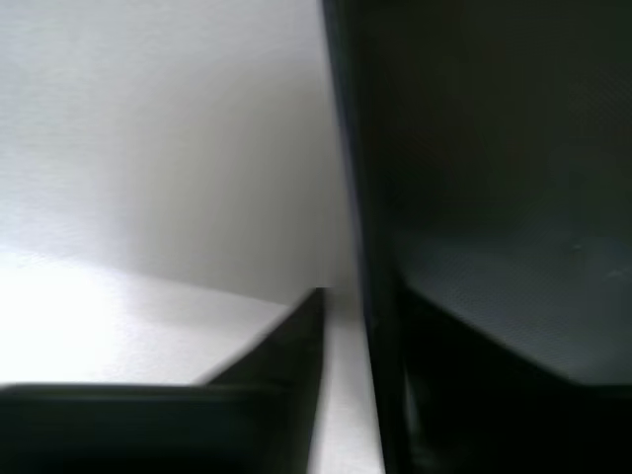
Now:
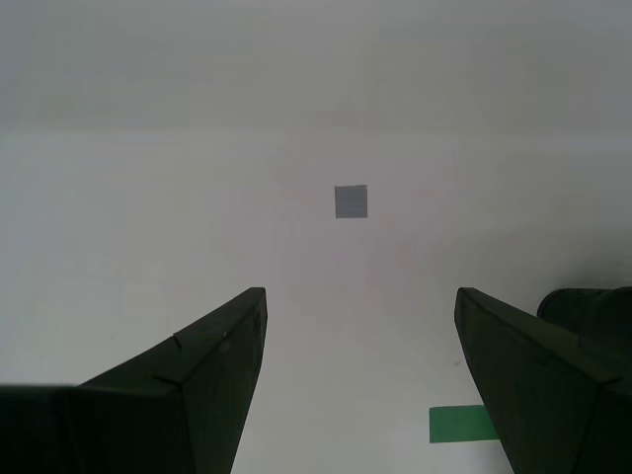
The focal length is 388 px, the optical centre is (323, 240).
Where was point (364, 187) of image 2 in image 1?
out of view
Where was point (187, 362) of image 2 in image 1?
on the gripper
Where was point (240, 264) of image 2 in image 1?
out of view
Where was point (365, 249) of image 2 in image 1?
out of view
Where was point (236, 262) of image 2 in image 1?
out of view
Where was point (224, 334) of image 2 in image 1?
on the gripper
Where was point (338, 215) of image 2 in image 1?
out of view
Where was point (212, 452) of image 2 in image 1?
on the gripper
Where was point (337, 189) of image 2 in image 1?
out of view
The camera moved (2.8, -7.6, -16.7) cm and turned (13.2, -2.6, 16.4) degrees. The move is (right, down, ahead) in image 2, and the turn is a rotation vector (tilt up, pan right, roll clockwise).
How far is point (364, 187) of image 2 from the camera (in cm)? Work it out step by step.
Same point in image 1: out of view, so can't triangulate
Depth by eye ≈ 28.4 cm
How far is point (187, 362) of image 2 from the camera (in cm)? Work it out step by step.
Same point in image 1: it moves with the camera, so can't triangulate
Depth by eye ≈ 6.3 cm
